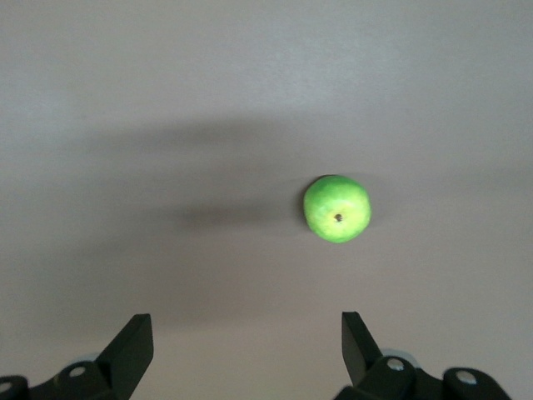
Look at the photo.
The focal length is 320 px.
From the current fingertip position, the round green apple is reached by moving 9.1 cm right, 2.6 cm up and 20.4 cm forward.
